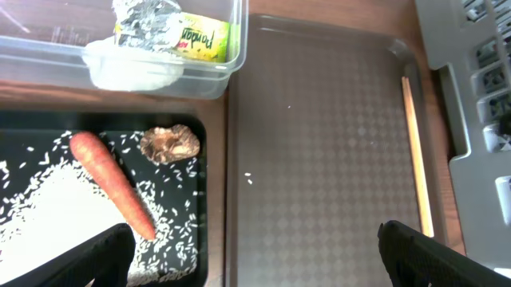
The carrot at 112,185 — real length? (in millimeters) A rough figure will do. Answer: 131
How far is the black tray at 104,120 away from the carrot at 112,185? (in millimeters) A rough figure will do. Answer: 73
